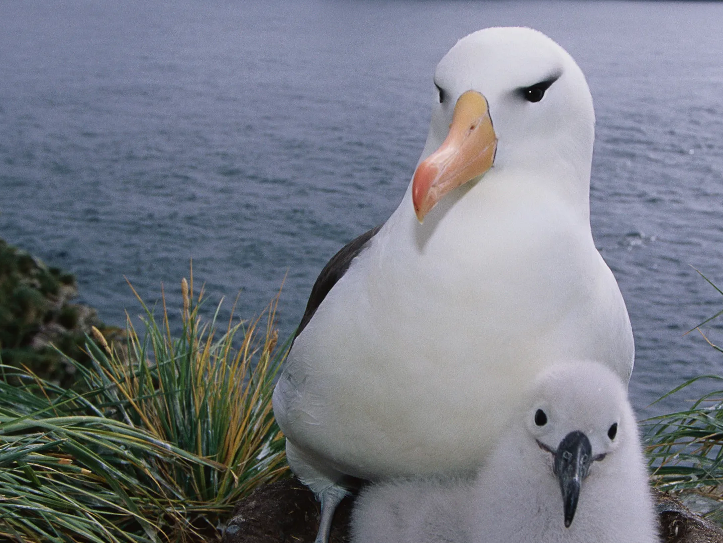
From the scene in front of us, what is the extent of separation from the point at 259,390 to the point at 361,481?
46.4 inches

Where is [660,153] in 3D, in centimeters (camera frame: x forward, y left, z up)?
(1380, -461, 183)

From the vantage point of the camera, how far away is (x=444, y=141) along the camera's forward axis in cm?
200

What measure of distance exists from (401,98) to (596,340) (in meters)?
17.8

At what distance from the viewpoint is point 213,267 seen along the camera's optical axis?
11479 mm

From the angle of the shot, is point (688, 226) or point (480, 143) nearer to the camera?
point (480, 143)

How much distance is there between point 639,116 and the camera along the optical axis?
1666 cm

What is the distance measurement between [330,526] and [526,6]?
32.0 m

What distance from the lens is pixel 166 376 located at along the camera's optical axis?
3.69 m

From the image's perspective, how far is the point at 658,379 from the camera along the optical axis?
7255 millimetres

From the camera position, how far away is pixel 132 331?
3476 millimetres

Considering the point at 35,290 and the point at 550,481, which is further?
the point at 35,290

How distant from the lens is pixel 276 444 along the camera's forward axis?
3602mm

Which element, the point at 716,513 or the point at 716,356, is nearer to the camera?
the point at 716,513

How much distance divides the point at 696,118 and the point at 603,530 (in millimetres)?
16290

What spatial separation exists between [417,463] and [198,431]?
4.86 feet

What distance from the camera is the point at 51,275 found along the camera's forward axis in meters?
10.9

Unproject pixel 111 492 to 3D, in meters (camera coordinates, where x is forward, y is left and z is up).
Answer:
(3.11, 0.81, -0.73)

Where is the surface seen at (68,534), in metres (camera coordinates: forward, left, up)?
(3.02, 0.92, -0.83)

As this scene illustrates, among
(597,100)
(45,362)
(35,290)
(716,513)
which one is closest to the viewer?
(716,513)

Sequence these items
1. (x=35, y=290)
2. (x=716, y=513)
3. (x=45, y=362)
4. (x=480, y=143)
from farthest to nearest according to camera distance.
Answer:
(x=35, y=290), (x=45, y=362), (x=716, y=513), (x=480, y=143)

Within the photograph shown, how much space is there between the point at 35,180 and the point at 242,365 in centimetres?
1448

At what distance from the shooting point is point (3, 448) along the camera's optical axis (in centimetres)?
281
